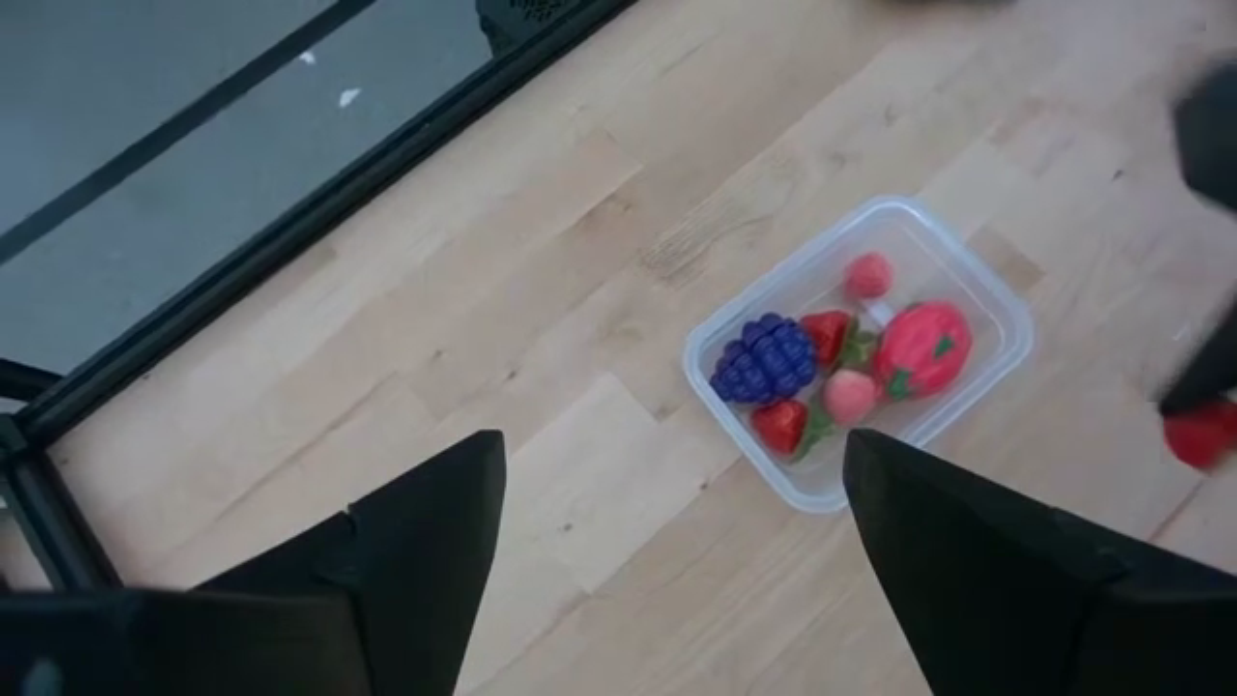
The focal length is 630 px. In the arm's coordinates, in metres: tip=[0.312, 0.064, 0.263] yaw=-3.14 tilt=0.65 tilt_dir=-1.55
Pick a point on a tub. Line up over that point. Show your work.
Tub: pixel (924, 250)
Where the gripper would land: (650, 523)
Error right in the picture ≈ 0.168 m
Error up in the picture ≈ 0.158 m
Picture right, in the arm's axes = (cos(yaw), sin(yaw)) = (cos(-3.14), sin(-3.14)) = (-1.000, -0.002)
Picture up, in the arm's axes = (-sin(yaw), cos(yaw)) = (0.002, -1.000)
Move = error right × picture right + error up × picture up = 0.168 × (-1.000, -0.002) + 0.158 × (0.002, -1.000) = (-0.168, -0.158) m
Target = tip + move = (0.312, 0.064) + (-0.168, -0.158) = (0.144, -0.094) m
Distance to move = √((-0.168)² + (-0.158)²) = 0.231 m
Lined up before the move (within 0.02 m)? 0.231 ≥ 0.02, so no
